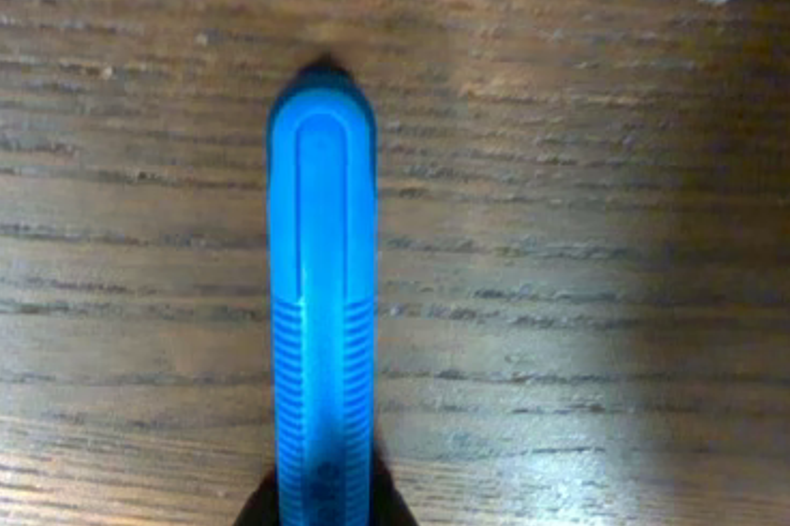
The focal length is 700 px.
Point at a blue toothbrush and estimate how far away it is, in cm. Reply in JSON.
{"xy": [323, 140], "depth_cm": 6.8}
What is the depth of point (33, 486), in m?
0.094
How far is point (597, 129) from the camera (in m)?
0.072
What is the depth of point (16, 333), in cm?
8.3
